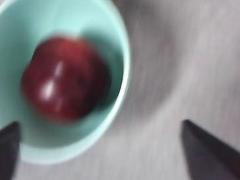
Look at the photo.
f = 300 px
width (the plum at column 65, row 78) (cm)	6
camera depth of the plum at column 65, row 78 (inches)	8
